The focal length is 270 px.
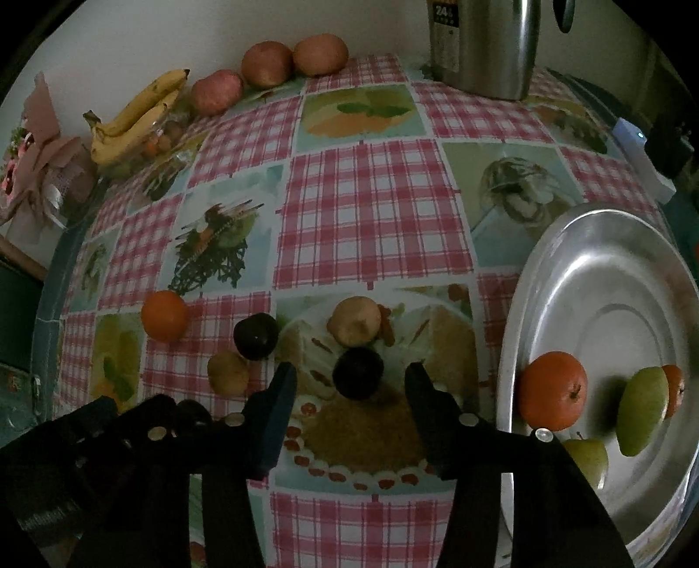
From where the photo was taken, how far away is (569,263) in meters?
0.125

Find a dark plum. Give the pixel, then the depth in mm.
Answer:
(358, 372), 122 mm

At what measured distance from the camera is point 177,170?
0.253 meters

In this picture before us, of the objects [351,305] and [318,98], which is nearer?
[351,305]

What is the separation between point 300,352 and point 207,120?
1.256 feet

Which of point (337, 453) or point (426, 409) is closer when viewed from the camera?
point (426, 409)

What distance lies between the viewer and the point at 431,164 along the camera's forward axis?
0.583ft

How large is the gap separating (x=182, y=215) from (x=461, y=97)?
0.312m

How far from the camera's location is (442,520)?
102 mm

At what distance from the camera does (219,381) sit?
13.2cm

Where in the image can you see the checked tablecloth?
(371,210)

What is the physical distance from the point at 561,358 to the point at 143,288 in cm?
31.5

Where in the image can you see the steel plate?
[612, 271]

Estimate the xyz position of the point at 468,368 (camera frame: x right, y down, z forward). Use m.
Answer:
(0.065, 0.036, 0.130)

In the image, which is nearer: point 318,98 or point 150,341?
point 150,341

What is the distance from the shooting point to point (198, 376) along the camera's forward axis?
15.9 cm

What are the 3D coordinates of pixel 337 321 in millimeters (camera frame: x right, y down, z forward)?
(-5, 11, 132)

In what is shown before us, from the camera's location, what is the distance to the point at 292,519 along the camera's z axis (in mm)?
117

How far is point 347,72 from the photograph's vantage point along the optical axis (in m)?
0.261

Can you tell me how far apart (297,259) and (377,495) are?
0.151 metres
